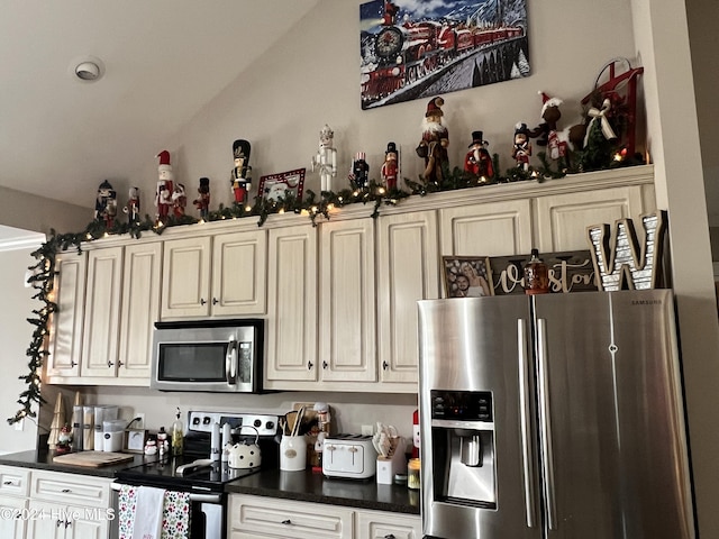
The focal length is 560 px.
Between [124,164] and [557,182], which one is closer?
[557,182]

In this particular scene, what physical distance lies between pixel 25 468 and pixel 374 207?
2.75 meters

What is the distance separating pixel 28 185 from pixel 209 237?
1.55 meters

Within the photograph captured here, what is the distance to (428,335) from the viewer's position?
2.31m

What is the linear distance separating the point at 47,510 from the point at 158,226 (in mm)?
1867

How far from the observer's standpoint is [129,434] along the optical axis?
3.88 meters

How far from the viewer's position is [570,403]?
6.51 ft

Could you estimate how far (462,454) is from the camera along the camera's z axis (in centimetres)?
228

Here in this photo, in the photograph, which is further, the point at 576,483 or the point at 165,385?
the point at 165,385

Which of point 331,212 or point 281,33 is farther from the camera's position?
point 281,33

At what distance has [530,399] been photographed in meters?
2.06

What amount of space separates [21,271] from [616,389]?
13.8 feet

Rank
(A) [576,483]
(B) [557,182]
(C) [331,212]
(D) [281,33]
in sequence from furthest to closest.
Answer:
(D) [281,33] → (C) [331,212] → (B) [557,182] → (A) [576,483]

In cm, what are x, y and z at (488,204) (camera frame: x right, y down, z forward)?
(64, -32, 279)

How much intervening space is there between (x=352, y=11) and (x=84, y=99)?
71.3 inches

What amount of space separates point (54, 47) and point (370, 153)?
1.92 m

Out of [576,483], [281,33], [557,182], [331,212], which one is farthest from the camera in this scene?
[281,33]

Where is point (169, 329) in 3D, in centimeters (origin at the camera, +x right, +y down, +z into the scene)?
(-119, 38, 352)

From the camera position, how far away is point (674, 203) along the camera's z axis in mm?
2033

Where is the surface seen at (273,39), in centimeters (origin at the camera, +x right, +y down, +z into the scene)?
(-59, -158, 385)

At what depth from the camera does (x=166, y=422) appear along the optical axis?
3.89m

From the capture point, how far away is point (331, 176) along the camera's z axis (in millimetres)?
3395

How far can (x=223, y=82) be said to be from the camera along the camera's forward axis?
3.94m
